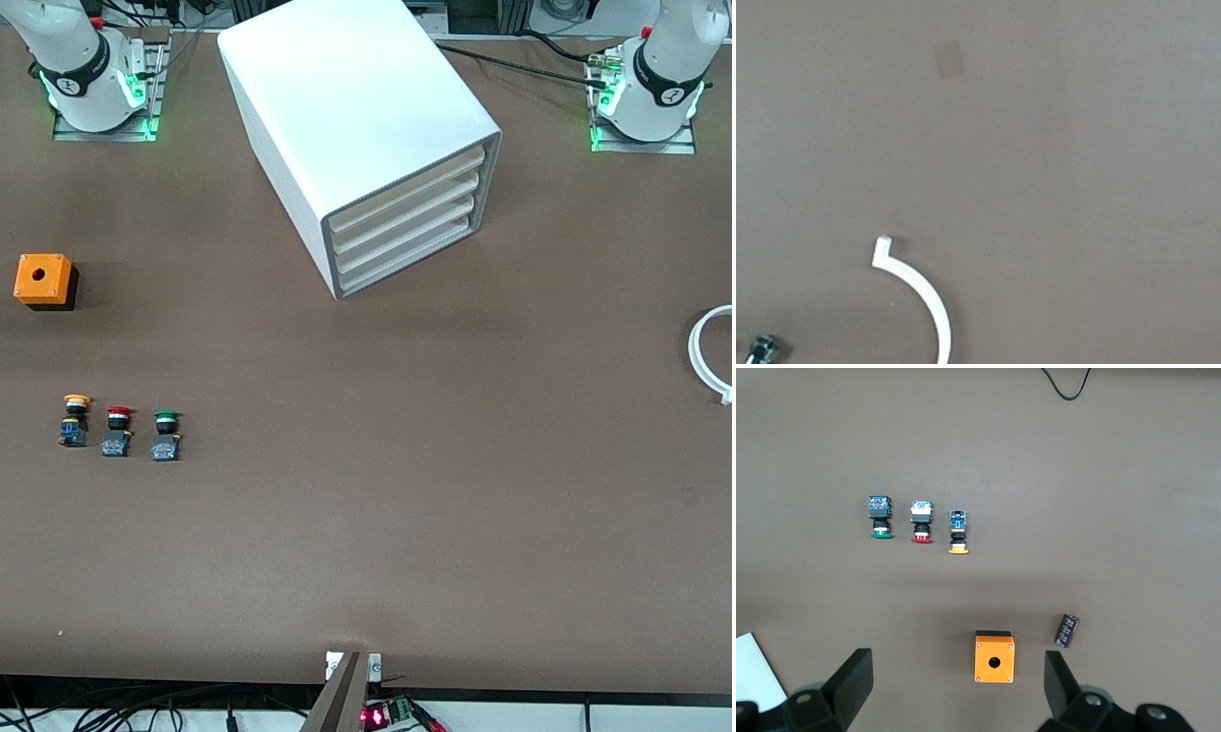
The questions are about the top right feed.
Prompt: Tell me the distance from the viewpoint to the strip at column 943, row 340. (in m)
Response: about 0.562 metres

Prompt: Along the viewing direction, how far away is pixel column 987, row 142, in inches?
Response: about 22.4 inches

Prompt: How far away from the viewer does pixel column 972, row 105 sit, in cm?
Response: about 56.9 centimetres

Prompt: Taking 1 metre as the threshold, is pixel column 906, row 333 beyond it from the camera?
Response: no

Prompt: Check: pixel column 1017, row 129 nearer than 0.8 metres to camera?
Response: yes

